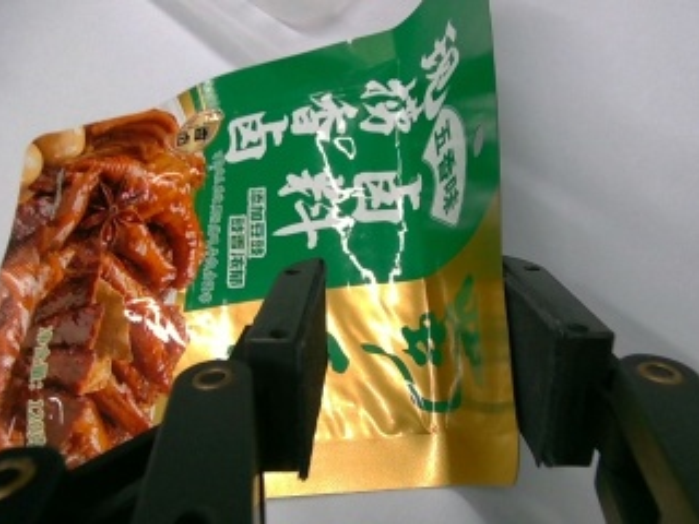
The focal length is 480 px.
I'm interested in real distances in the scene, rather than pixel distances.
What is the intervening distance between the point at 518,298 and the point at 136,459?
0.067 m

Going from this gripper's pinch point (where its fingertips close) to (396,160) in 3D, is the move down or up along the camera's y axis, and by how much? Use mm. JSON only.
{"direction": "up", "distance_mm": 41}

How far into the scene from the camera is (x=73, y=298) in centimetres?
17.9

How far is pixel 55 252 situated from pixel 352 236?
0.410 feet

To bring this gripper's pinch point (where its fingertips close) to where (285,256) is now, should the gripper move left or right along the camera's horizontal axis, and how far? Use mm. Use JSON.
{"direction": "left", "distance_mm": 34}

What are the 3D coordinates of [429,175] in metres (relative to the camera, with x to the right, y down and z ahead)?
(0.026, -0.028, 0.153)

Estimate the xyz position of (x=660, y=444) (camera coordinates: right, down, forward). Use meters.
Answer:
(0.036, 0.021, 0.053)

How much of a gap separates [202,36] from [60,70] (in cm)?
9.2

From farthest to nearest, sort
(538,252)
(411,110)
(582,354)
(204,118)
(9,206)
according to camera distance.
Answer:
(9,206)
(204,118)
(411,110)
(538,252)
(582,354)

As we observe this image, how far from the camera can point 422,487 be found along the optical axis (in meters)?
0.125

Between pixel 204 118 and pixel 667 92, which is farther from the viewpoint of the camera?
pixel 204 118

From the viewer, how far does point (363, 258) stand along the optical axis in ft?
0.492

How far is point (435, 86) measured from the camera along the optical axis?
0.518ft

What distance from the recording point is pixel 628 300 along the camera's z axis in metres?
0.130

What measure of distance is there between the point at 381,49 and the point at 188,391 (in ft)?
0.504

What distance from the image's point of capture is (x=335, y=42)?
0.676 feet

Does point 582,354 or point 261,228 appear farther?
point 261,228

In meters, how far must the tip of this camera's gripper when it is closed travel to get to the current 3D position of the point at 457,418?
0.041

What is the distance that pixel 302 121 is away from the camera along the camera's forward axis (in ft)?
0.578

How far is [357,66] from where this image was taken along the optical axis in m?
0.180

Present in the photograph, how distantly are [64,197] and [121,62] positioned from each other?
3.60 inches

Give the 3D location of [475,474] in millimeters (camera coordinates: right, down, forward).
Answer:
(32, 54, 119)

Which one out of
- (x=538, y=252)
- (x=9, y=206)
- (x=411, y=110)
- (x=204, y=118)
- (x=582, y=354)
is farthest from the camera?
(x=9, y=206)

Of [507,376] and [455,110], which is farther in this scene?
[455,110]

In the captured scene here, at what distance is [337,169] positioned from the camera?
0.164 metres

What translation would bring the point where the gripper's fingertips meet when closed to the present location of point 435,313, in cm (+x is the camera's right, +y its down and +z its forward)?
(1.2, 0.9, 2.6)

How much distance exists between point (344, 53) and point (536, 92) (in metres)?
0.074
